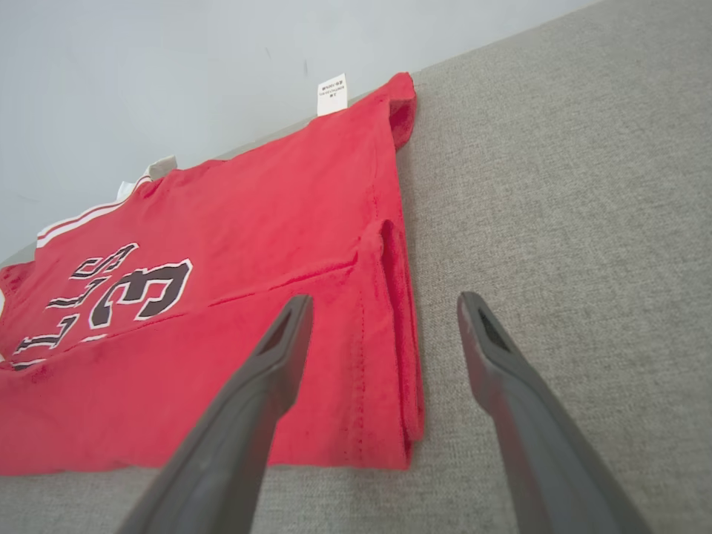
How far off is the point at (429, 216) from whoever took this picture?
17.5cm
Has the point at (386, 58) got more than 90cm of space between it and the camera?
no
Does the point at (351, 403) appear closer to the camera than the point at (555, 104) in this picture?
yes
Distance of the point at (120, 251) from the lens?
30.2cm
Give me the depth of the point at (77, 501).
17.2cm
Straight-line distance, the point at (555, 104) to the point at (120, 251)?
31.9cm
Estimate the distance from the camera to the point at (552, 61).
22.2cm
